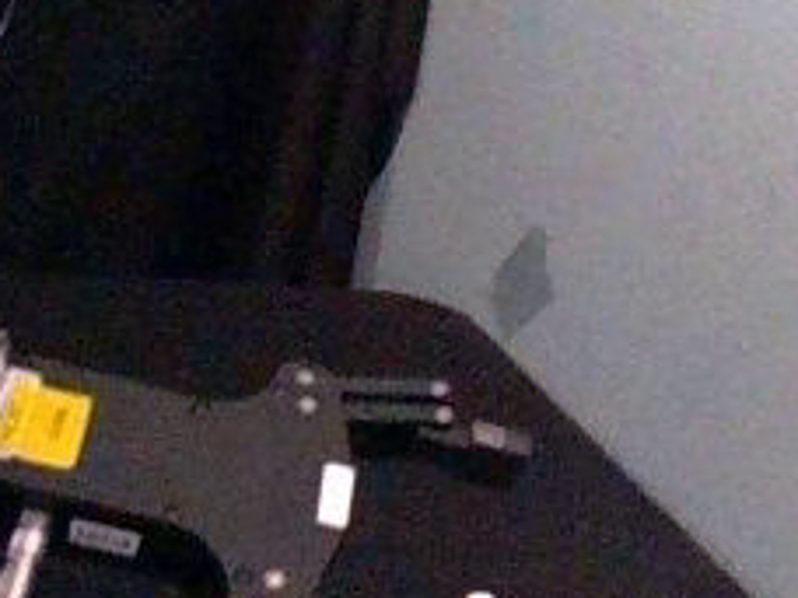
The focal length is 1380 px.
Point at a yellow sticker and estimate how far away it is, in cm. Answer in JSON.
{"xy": [40, 424], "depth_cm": 34.9}
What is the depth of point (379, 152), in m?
0.998
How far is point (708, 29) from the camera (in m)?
0.680
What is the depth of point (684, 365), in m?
0.688
